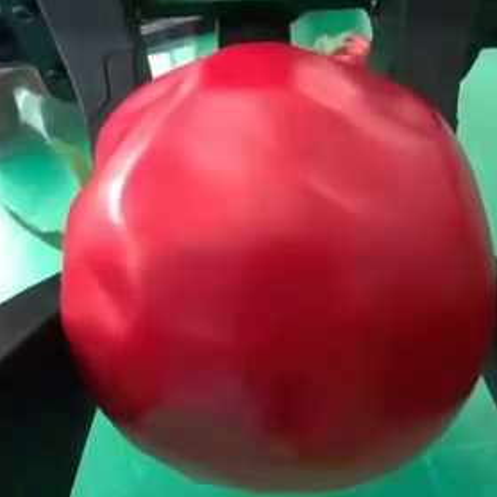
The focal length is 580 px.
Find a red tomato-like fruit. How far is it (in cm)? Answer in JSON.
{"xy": [279, 265], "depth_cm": 7.0}
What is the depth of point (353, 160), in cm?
7.6
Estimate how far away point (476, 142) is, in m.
0.349
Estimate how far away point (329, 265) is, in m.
0.071
